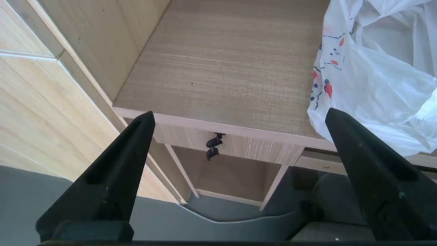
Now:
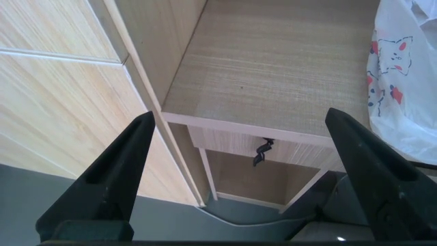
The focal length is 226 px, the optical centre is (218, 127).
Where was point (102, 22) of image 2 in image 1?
[25, 17]
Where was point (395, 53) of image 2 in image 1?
[334, 49]
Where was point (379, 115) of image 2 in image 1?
[315, 109]
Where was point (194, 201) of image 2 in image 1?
[172, 197]
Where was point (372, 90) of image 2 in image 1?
[315, 85]
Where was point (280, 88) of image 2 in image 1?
[229, 83]
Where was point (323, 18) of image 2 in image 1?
[280, 15]
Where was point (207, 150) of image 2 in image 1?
[173, 146]
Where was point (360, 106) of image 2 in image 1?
[305, 100]
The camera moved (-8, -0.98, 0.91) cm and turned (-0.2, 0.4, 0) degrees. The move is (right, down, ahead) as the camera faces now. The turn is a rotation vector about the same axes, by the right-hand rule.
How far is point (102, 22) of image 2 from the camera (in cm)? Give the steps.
Same point in image 1: (25, 17)
Lens distortion: small
Corrected for the turn = (25, 17) rotated by (0.2, -0.4, 0) degrees = (22, 15)
Shift in x = 22 - 102 = -80 px
Pixels from centre = 22 - 218 = -196 px
Depth = (focal length * move right - pixels from centre * move ahead) / shift = (226 * (-8) - (-196) * 0.91) / (-80) = (-1808 - (-178.36)) / (-80) = -1629.64 / (-80) = 20.4 cm
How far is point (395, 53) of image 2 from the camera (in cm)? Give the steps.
Same point in image 1: (334, 49)
Lens distortion: small
Corrected for the turn = (334, 49) rotated by (0.2, -0.4, 0) degrees = (332, 48)
Shift in x = 332 - 395 = -63 px
Pixels from centre = 332 - 218 = 114 px
Depth = (focal length * move right - pixels from centre * move ahead) / shift = (226 * (-8) - 114 * 0.91) / (-63) = (-1808 - 103.74) / (-63) = -1911.74 / (-63) = 30.3 cm
